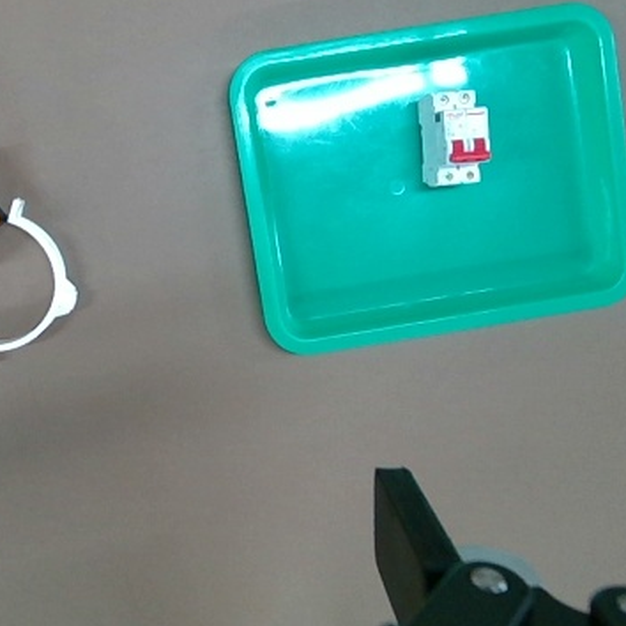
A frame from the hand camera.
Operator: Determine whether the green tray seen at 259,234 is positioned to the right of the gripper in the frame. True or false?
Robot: true
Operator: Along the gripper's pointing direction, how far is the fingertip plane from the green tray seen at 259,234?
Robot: 0.436 m in the pointing direction.
